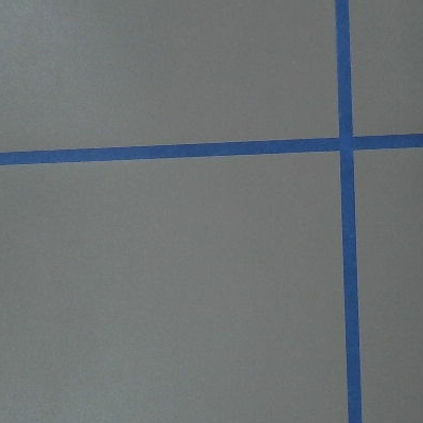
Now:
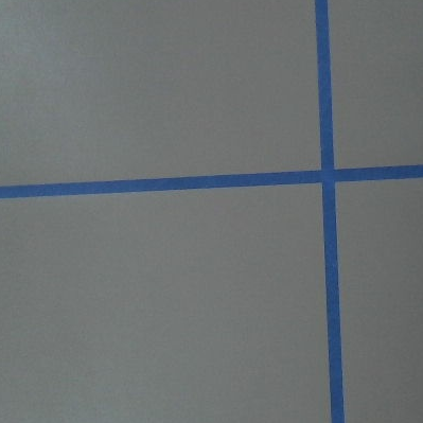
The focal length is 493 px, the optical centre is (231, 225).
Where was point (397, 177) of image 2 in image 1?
[418, 145]
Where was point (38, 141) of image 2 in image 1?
[41, 106]
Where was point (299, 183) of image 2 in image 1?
[315, 151]
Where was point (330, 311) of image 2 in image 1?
[346, 284]
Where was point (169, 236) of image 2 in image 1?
[178, 206]
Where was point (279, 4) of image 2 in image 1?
out of view
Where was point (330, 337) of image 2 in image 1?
[346, 311]
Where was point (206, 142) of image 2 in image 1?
[218, 108]
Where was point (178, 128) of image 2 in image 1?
[189, 93]
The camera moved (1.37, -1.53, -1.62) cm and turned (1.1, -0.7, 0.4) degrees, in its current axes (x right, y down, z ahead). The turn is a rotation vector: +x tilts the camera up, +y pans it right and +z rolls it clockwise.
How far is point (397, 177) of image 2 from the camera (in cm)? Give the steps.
Same point in image 1: (418, 145)
Lens distortion: small
Without the rotation = (418, 145) rotated by (-1.1, 0.7, -0.4) degrees = (424, 153)
Shift in x = 424 - 397 = 27 px
Pixels from centre = 424 - 231 = 193 px
Depth = (focal length * move right - pixels from centre * move ahead) / shift = (493 * 1.37 - 193 * (-1.62)) / 27 = (675.41 - (-312.66)) / 27 = 988.07 / 27 = 36.6 cm
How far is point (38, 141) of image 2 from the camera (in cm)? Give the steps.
Same point in image 1: (41, 106)
Lens distortion: small
Without the rotation = (41, 106) rotated by (-1.1, 0.7, -0.4) degrees = (48, 118)
Shift in y = 118 - 141 = -23 px
Pixels from centre = 118 - 225 = -107 px
Depth = (focal length * move down - pixels from centre * move ahead) / shift = (493 * (-1.53) - (-107) * (-1.62)) / (-23) = (-754.29 - 173.34) / (-23) = -927.63 / (-23) = 40.3 cm
